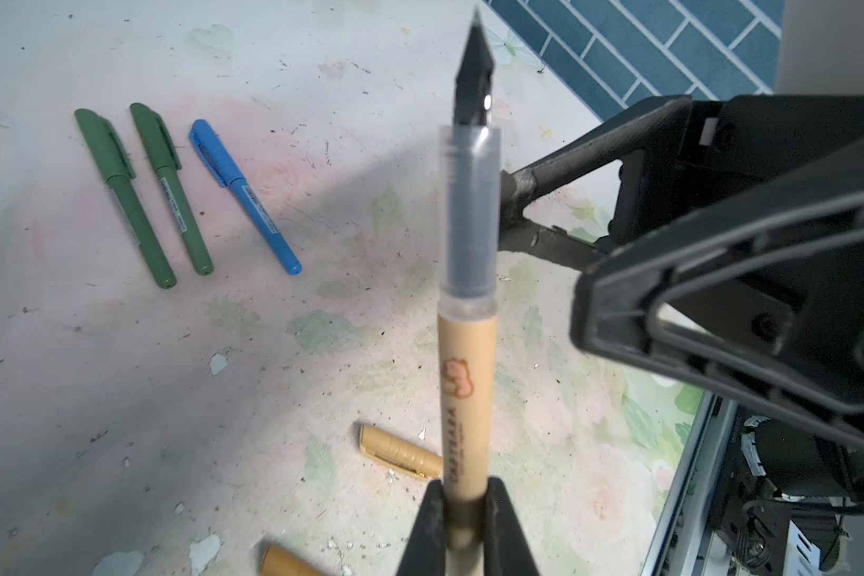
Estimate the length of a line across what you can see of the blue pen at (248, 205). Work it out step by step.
Actual span ≈ 13.9 cm
Opposite edges: (193, 123), (295, 275)
Span in the image = √((295 − 193)² + (275 − 123)²) = 183 px
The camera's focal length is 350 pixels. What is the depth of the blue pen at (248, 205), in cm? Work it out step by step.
Distance = focal length × actual span ÷ span in the image = 350 × 13.9 ÷ 183 = 26.6 cm
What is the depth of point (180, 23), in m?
0.320
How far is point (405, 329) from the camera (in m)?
0.279
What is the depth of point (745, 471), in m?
0.335
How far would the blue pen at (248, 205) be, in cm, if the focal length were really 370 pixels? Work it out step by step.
Distance = focal length × actual span ÷ span in the image = 370 × 13.9 ÷ 183 = 28.1 cm
